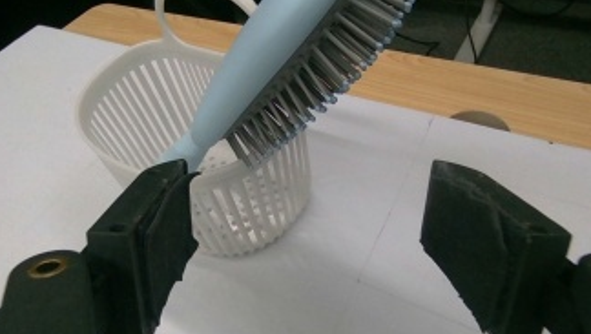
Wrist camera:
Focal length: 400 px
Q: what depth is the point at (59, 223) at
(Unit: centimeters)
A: It's about 29 centimeters away.
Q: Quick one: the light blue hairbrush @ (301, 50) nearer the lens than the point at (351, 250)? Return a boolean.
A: true
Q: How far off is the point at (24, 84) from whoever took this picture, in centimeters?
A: Somewhere near 42 centimeters.
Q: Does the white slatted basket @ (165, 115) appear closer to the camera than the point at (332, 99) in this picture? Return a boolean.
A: false
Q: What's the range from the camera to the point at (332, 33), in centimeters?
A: The camera is 13 centimeters from the point at (332, 33).
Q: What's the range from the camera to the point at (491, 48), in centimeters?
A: The point at (491, 48) sits about 146 centimeters away.
